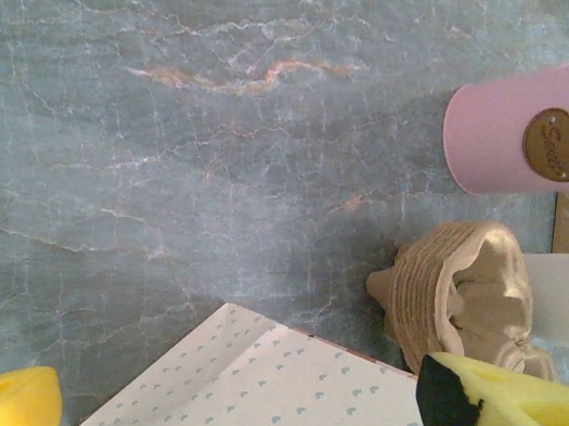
pink cup position in the image - (508,130)
